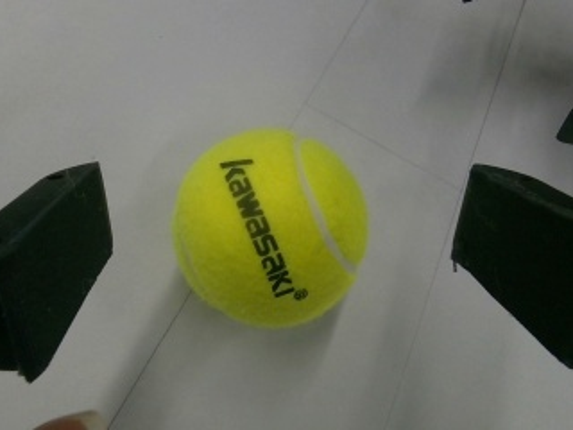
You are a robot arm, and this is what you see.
**Estimate how far from the lens the tennis ball is. [millimeters] Format: JSON**
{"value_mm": 104}

**For my lab report, what is the width of the tennis ball, in millimeters? Format: JSON**
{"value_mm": 59}

